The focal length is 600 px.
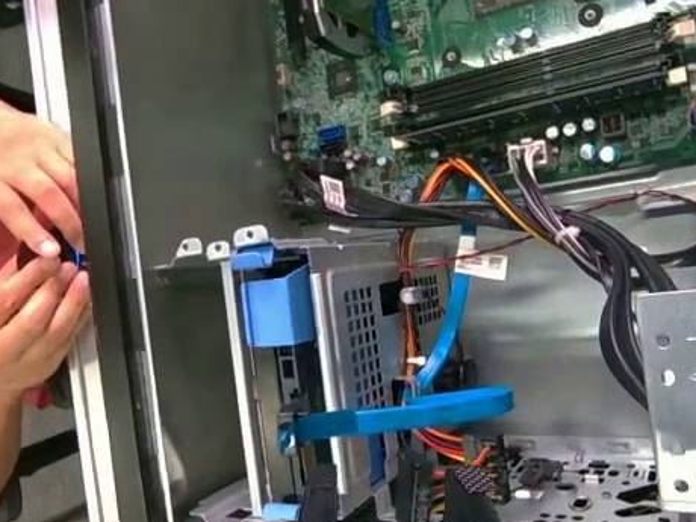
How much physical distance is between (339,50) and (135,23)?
4.16 inches

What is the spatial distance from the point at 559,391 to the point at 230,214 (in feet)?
0.688

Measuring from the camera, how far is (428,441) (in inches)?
10.51

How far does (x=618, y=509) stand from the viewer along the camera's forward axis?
10.23 inches

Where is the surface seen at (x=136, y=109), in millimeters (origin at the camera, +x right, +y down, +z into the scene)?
(-96, -69, 273)

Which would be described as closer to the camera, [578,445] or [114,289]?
[114,289]

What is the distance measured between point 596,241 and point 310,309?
0.409ft

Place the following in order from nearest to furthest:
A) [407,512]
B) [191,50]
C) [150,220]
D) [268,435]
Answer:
1. [407,512]
2. [268,435]
3. [150,220]
4. [191,50]

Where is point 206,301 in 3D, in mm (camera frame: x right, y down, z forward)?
(-75, 22, 321)

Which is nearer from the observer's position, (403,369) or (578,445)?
(403,369)

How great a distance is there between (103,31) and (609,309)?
9.47 inches

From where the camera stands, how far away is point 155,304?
270 millimetres

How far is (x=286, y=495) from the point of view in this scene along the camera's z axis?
0.243 m

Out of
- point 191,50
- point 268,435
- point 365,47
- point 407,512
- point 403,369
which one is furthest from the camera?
point 365,47

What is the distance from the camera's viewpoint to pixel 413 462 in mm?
180

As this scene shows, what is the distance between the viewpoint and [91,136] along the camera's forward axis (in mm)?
262

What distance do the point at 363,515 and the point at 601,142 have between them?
8.39 inches

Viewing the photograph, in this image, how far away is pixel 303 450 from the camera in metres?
0.239

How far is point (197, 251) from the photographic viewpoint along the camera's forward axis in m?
0.256

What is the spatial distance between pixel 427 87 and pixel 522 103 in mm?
56

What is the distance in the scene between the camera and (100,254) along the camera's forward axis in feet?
0.860

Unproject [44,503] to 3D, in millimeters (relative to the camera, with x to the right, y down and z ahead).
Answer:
(-909, 726, 1794)

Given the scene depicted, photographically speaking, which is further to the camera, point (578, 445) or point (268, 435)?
point (578, 445)
